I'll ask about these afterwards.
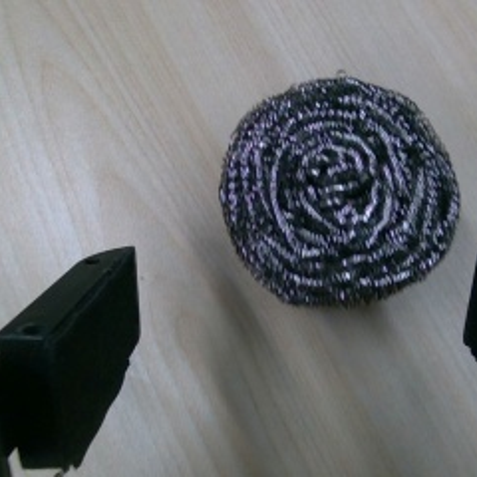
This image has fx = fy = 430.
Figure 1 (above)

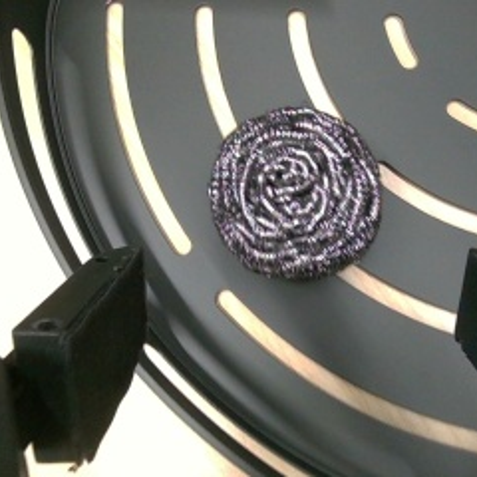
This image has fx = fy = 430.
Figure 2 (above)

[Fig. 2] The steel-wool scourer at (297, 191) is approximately 6 cm in width.
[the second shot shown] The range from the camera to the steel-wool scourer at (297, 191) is 14 cm.
